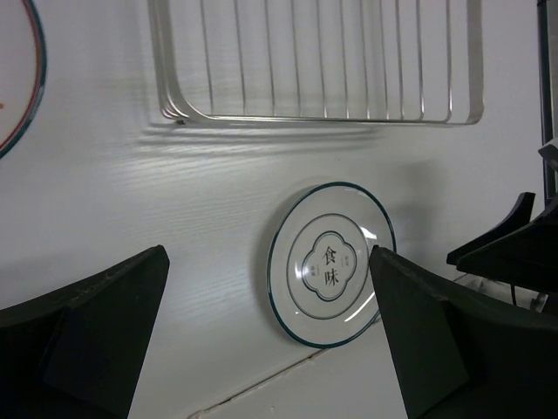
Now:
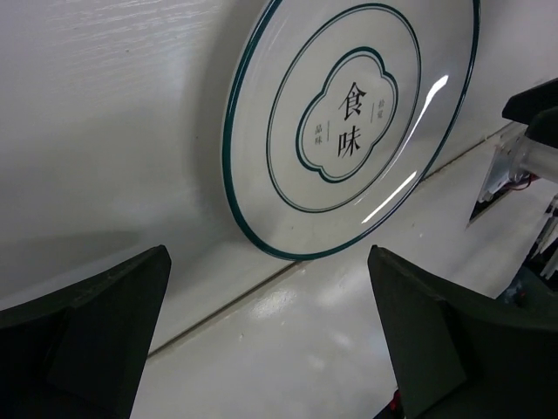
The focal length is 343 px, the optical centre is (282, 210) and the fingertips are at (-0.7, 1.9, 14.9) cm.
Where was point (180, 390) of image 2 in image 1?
out of view
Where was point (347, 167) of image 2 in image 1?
[332, 292]
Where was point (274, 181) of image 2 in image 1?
[291, 293]
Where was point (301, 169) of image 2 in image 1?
[305, 289]
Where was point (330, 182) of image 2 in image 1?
[323, 300]
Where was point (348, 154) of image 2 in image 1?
[332, 284]
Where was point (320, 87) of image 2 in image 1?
[311, 247]
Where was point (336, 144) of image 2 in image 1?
[324, 277]
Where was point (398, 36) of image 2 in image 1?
[349, 226]
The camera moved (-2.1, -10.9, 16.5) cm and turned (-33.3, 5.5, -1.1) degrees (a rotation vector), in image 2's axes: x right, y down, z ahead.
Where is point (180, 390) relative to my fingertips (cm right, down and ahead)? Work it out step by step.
Match in image 1: out of view, so can't triangulate
Depth by eye ≈ 22.7 cm
Right of the camera ≈ -6.9 cm
Down from the camera ≈ 12.1 cm
Offset = (right, down, depth) − fingertips = (-6.9, 12.1, 22.7) − (-0.7, 1.9, 14.9) = (-6.2, 10.2, 7.8) cm
Between the fingers? no
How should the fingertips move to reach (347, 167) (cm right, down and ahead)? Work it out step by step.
Match in image 1: (332, 292)
Lens distortion: small
With the camera's turn undone = (332, 292) rotated by (33.3, -5.5, 1.1) degrees = (299, 87)
Shift in y = 87 − 167 = -80 px
Pixels from centre = 87 − 210 = -123 px
Depth = (focal length × move down − pixels from centre × move ahead) ÷ shift = (343 × (-10.9) − (-123) × 16.5) ÷ (-80) = (-3738.7 − (-2029.5)) ÷ (-80) = -1709.2 ÷ (-80) = 21.4 cm
Right of the camera = (x − centre x) × depth ÷ focal length = (347 − 282) × 21.4 ÷ 343 = 4.1 cm
Down from the camera = (y − centre y) × depth ÷ focal length = (167 − 210) × 21.4 ÷ 343 = -2.7 cm
Offset = (right, down, depth) − fingertips = (4.1, -2.7, 21.4) − (-0.7, 1.9, 14.9) = (4.8, -4.6, 6.5) cm
Between the fingers? no
